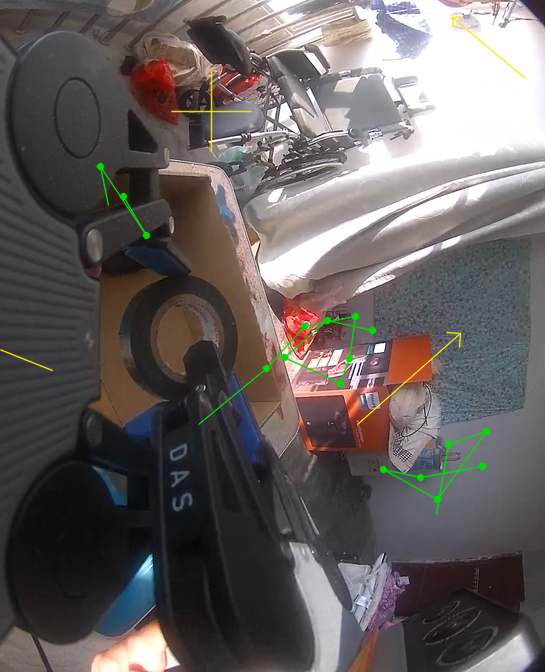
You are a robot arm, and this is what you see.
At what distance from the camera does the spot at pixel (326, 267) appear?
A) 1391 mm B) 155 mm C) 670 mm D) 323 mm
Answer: A) 1391 mm
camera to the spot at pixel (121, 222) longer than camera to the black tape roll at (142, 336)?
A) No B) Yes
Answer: A) No
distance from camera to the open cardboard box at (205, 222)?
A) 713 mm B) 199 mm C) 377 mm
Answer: C) 377 mm
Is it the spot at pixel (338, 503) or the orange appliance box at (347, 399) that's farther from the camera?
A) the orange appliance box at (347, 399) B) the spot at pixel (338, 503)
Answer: B) the spot at pixel (338, 503)
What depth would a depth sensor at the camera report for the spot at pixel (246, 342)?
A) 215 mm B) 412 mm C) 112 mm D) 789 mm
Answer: B) 412 mm
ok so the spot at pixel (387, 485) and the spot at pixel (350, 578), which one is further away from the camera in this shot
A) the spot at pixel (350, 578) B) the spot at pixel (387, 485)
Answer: B) the spot at pixel (387, 485)
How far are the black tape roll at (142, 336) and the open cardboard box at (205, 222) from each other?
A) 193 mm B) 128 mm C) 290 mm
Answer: C) 290 mm
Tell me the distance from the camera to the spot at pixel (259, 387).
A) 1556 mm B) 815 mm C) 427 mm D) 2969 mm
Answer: C) 427 mm
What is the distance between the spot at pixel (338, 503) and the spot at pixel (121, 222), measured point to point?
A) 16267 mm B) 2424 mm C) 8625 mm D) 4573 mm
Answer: B) 2424 mm
